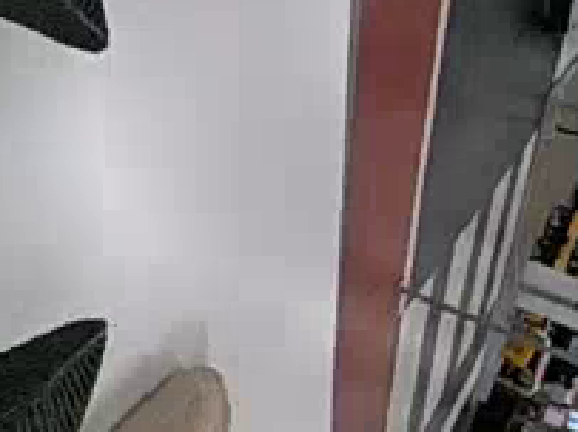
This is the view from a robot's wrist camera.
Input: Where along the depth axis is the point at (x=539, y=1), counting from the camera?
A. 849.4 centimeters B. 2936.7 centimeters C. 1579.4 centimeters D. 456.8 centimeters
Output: D
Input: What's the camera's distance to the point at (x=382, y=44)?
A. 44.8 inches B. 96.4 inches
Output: B
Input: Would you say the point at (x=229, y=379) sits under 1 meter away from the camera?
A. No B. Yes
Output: B
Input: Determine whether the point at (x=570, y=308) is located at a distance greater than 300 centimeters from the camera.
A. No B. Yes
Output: B
